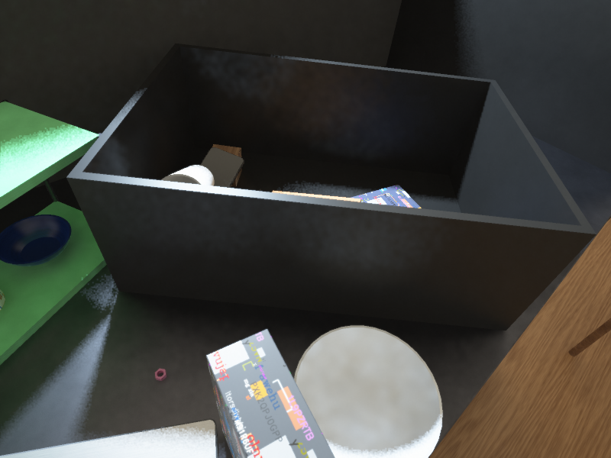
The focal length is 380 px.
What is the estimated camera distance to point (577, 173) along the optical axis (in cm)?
91.3

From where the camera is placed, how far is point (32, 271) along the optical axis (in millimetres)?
573

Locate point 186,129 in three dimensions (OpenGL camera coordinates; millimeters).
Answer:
(-244, 205, -778)

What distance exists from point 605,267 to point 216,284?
2072 mm

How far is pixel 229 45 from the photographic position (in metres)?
0.820

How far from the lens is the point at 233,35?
81.2 cm

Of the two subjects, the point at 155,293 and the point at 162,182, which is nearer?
the point at 162,182

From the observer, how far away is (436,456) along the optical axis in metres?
1.209

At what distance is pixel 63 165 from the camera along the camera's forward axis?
0.471 metres

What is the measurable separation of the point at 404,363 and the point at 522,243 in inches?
8.46

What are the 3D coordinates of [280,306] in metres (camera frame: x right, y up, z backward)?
(-0.038, -0.119, -0.579)

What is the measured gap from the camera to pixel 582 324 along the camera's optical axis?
1613 millimetres

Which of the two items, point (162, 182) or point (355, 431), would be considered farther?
point (355, 431)

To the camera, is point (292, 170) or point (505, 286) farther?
point (292, 170)

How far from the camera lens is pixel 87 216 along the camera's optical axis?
1.515 ft

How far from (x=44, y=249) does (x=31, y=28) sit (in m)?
0.339

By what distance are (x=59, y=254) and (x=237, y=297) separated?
294 millimetres
